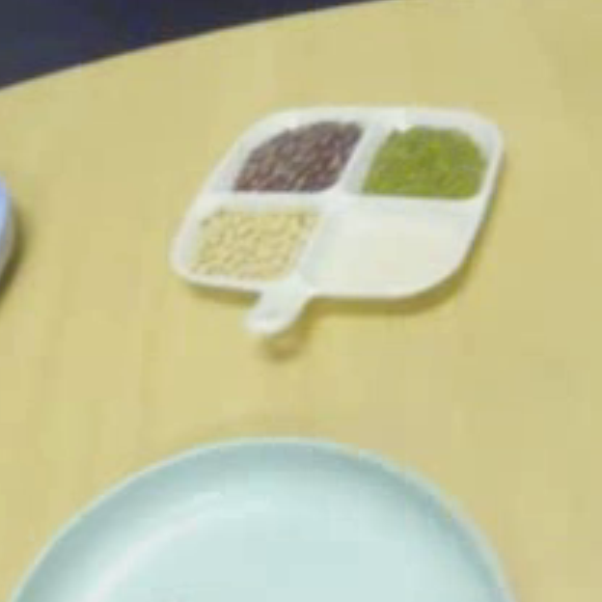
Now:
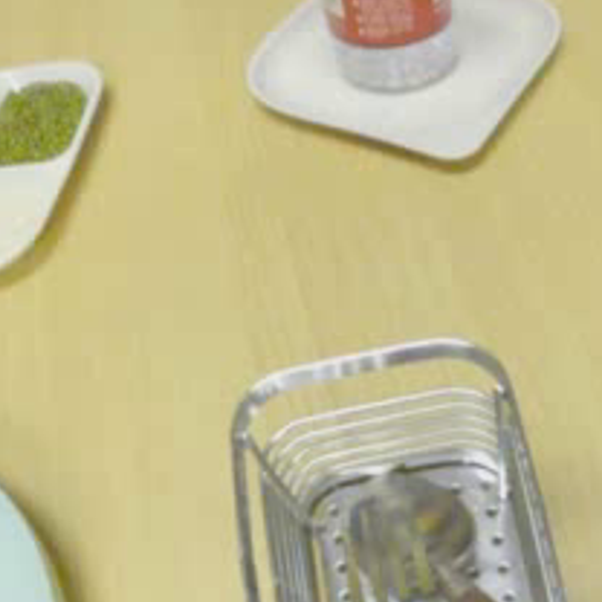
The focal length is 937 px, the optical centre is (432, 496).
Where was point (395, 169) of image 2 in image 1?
out of view
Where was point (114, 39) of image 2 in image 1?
[495, 98]
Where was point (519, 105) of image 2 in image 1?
out of view
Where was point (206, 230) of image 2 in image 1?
out of view
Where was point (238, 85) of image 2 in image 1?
out of view
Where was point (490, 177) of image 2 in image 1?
out of view
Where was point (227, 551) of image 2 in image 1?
out of view
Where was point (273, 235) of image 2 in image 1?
out of view
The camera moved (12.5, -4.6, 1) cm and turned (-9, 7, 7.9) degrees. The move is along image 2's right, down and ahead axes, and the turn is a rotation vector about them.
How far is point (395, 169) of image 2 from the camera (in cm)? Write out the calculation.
Same point in image 1: out of view, so can't triangulate
Estimated depth ≈ 40.4 cm
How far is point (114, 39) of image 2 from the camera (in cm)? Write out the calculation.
Same point in image 1: (495, 98)
Lens distortion: too large to triangulate
Estimated depth ≈ 47.5 cm
